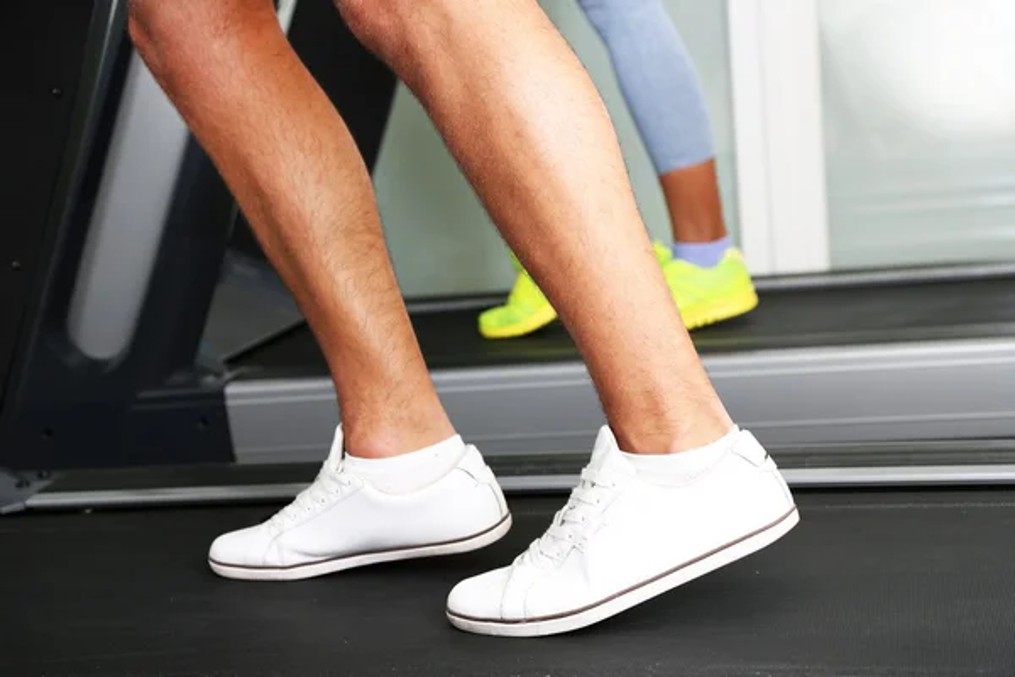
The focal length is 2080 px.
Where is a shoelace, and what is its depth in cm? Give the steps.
Position in the image: (572, 520)
Opposite edges: (538, 562), (604, 481)
Size in pixels = sqrt((604 - 538)^2 + (562 - 481)^2) = 104 px
True size ≈ 8.1 cm
Depth = focal length * true size / size in pixels = 2080 * 8.1 / 104 = 162.0 cm
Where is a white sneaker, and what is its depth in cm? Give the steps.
Position in the image: (630, 540)
Opposite edges: (450, 618), (779, 476)
Size in pixels = sqrt((779 - 450)^2 + (618 - 476)^2) = 358 px
True size ≈ 27.5 cm
Depth = focal length * true size / size in pixels = 2080 * 27.5 / 358 = 159.8 cm
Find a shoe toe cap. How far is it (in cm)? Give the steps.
Position in the image: (481, 596)
Opposite edges: (450, 613), (510, 579)
Size in pixels = sqrt((510 - 450)^2 + (613 - 579)^2) = 69 px
True size ≈ 5.4 cm
Depth = focal length * true size / size in pixels = 2080 * 5.4 / 69 = 162.8 cm
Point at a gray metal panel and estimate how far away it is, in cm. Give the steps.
Position in the image: (126, 219)
Opposite edges: (95, 357), (156, 83)
Size in pixels = sqrt((156 - 95)^2 + (357 - 83)^2) = 281 px
True size ≈ 35.1 cm
Depth = focal length * true size / size in pixels = 2080 * 35.1 / 281 = 259.8 cm
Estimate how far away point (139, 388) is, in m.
2.659
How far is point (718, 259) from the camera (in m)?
2.746
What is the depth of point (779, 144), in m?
3.417
